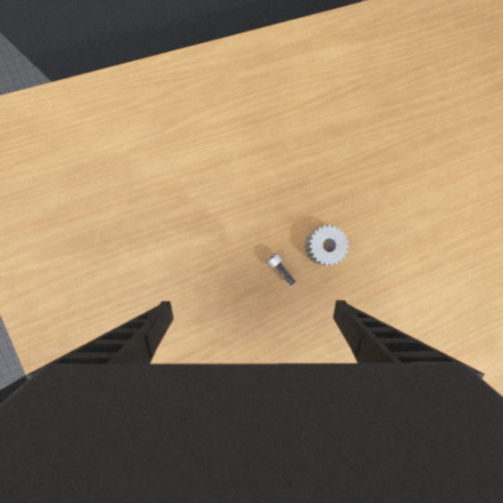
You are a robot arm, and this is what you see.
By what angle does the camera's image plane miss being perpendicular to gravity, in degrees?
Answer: 6 degrees
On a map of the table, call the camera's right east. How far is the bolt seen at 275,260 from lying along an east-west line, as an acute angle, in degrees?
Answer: 51 degrees
